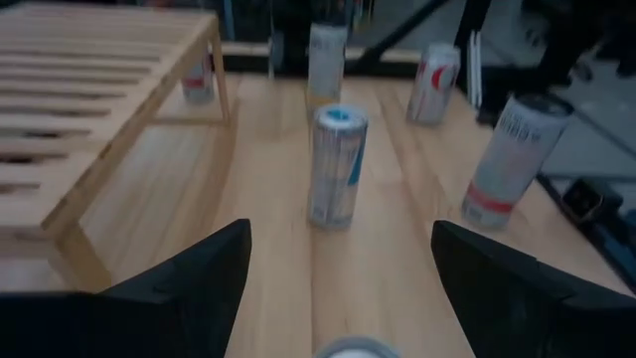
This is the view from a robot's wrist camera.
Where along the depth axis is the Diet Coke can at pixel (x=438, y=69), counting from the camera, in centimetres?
About 51.1 cm from the camera.
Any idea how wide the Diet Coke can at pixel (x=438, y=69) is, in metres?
Approximately 0.060 m.
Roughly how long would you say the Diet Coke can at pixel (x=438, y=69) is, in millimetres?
My estimate is 132 mm.
